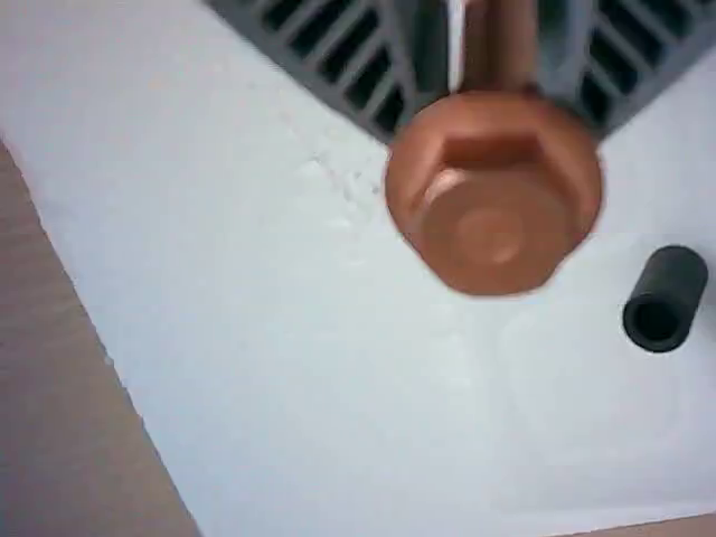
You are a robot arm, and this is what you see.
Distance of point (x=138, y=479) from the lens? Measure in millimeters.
242 millimeters.
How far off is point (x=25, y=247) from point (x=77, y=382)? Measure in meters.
I get 0.071 meters.
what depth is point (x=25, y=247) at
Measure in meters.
Estimated at 0.250 meters.
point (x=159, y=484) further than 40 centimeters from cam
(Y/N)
N
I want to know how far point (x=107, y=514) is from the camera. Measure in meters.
0.235 meters from the camera.
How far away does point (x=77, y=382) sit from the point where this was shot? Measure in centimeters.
The camera is 24.7 centimeters from point (x=77, y=382).
